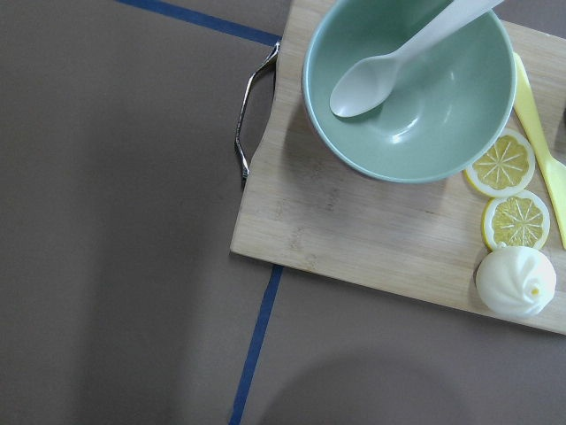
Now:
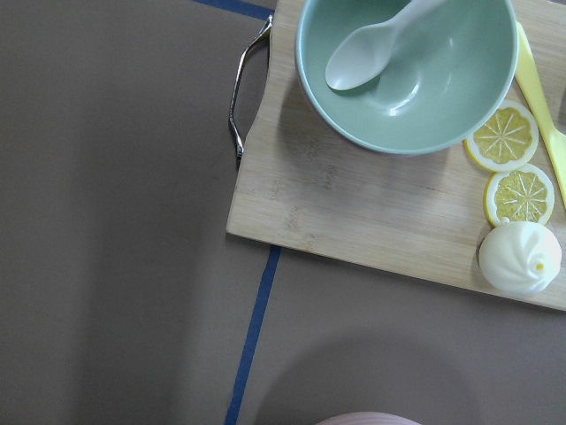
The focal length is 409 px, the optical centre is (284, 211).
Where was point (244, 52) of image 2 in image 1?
[251, 77]
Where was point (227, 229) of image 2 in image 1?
[231, 248]
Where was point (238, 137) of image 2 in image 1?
[243, 159]
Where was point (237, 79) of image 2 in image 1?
[244, 102]
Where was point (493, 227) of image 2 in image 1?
[491, 250]
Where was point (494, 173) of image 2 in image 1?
[492, 198]
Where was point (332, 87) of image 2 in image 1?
[336, 113]
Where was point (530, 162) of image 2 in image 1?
[526, 188]
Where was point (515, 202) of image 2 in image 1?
[511, 227]
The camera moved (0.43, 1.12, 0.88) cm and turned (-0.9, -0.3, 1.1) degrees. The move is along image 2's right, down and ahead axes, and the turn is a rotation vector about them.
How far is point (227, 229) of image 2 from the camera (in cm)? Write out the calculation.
Same point in image 1: (231, 248)
Lens distortion: small
Without the rotation = (231, 248) rotated by (0.9, 0.3, -1.1) degrees = (234, 242)
Shift in y = 242 − 229 = 13 px
Pixels from centre = 242 − 211 = 31 px
Depth = (focal length × move down − pixels from centre × move ahead) / shift = (409 × 1.12 − 31 × 0.88) / 13 = (458.08 − 27.28) / 13 = 430.8 / 13 = 33.1 cm
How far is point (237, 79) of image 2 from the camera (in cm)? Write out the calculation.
Same point in image 1: (244, 102)
Lens distortion: small
Without the rotation = (244, 102) rotated by (0.9, 0.3, -1.1) degrees = (244, 96)
Shift in y = 96 − 79 = 17 px
Pixels from centre = 96 − 211 = -115 px
Depth = (focal length × move down − pixels from centre × move ahead) / shift = (409 × 1.12 − (-115) × 0.88) / 17 = (458.08 − (-101.2)) / 17 = 559.28 / 17 = 32.9 cm
